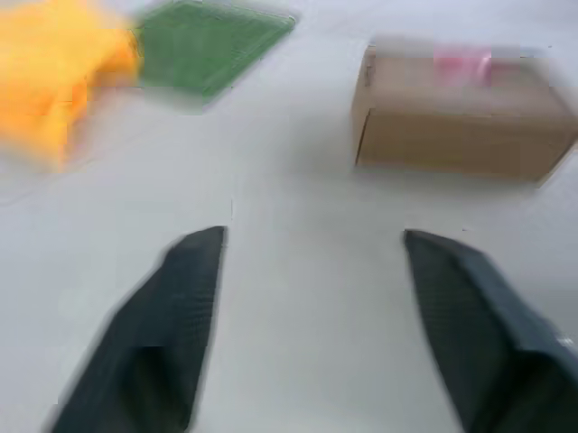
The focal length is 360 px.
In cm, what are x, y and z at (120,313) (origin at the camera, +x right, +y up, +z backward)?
(-3.1, -1.8, -6.5)

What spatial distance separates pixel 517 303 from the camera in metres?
0.064

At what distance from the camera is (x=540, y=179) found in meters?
0.274

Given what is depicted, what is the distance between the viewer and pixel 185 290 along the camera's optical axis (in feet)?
0.220

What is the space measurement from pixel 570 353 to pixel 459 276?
21 mm

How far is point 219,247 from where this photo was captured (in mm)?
93

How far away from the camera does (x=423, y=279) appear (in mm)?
91

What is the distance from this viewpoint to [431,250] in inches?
3.41

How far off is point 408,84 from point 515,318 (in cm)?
24.9

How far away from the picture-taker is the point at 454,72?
28.5 centimetres

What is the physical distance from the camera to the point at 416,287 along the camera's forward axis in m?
0.095

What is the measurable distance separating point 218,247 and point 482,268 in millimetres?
61

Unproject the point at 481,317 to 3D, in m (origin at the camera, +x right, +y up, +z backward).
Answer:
(0.035, -0.018, -0.064)

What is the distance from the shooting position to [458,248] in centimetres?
7.8

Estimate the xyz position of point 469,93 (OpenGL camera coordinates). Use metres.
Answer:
(0.134, 0.093, -0.263)
